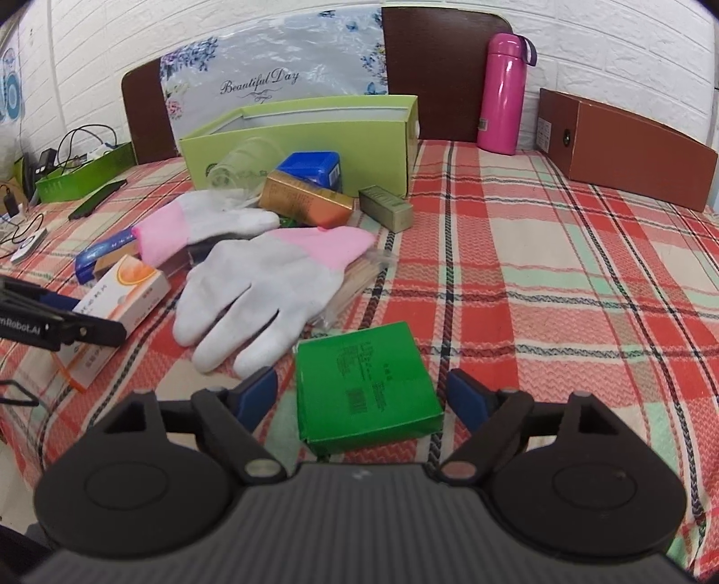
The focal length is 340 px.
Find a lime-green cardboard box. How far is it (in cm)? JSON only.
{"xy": [373, 132], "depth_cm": 30.1}
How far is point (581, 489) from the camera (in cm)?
4.2
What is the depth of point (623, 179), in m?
0.335
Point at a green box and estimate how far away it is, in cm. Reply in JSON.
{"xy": [123, 155], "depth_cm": 64.8}
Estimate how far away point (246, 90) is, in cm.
53.3
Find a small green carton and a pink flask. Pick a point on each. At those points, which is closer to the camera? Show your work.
Small green carton: pixel (365, 390), depth: about 13.4 cm
Pink flask: pixel (510, 53), depth: about 36.0 cm
Comparison: 13.4 < 36.0
Closer: small green carton
